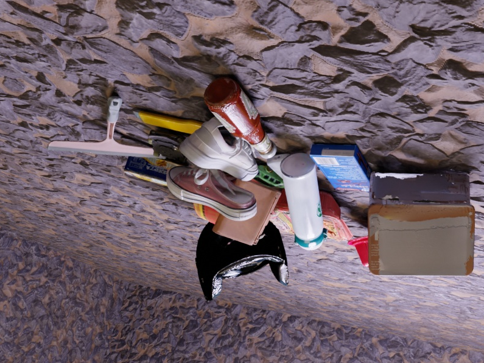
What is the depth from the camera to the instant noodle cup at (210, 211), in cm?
125.8
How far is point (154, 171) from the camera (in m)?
1.260
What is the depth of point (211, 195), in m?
1.064
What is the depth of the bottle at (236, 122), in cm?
93.6
